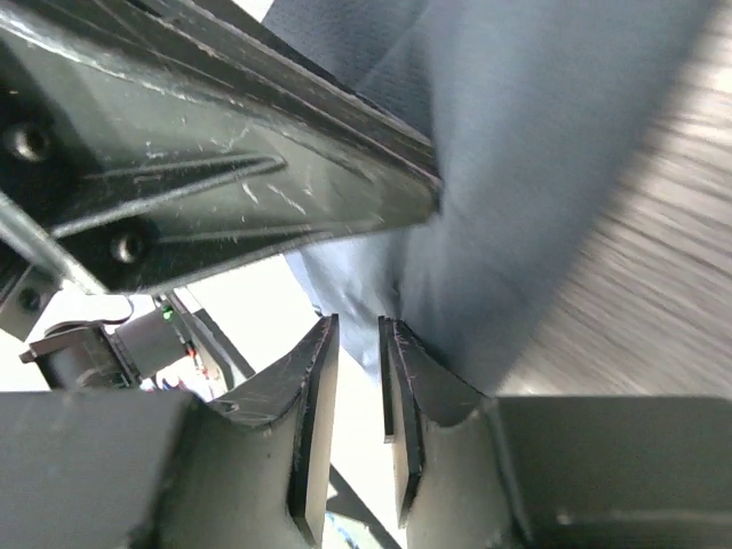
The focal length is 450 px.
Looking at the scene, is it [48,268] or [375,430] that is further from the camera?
[375,430]

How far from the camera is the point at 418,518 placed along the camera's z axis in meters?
0.07

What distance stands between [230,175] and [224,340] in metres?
0.34

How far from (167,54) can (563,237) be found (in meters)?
0.08

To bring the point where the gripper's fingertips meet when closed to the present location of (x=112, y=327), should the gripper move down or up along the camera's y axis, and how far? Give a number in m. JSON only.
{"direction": "down", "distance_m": 0.035}

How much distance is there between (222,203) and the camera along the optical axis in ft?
0.32

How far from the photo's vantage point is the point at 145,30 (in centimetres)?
7.3

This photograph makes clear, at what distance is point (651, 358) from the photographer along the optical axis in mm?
88

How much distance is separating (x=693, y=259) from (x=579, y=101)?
0.108 feet

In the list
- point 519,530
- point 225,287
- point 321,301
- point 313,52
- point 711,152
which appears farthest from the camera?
point 225,287

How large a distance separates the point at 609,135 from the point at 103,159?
0.10 meters

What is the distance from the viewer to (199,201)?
9.8cm

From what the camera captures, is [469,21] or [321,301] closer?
[469,21]

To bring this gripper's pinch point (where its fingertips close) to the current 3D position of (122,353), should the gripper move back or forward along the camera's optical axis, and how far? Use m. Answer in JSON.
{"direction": "forward", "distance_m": 0.281}

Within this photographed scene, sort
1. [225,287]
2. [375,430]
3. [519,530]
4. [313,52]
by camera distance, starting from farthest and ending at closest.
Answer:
[225,287], [375,430], [313,52], [519,530]

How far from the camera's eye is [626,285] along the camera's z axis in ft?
0.28

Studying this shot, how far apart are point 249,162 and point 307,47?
2.23 inches

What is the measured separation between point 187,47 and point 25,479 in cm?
7.0

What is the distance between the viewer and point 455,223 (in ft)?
0.36

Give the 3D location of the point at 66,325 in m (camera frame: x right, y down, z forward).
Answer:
(-0.275, 0.047, 0.406)

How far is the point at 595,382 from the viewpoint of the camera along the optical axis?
0.10 m

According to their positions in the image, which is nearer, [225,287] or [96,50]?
[96,50]

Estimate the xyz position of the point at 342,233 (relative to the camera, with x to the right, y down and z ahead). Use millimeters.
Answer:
(-6, -9, 105)

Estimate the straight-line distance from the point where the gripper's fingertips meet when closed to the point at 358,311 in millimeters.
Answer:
19

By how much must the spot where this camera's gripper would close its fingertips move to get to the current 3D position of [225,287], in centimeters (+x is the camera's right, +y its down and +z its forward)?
(-9.7, -0.8, 16.5)

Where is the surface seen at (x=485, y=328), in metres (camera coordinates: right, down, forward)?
(0.031, 0.015, 0.119)

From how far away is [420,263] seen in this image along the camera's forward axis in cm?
12.6
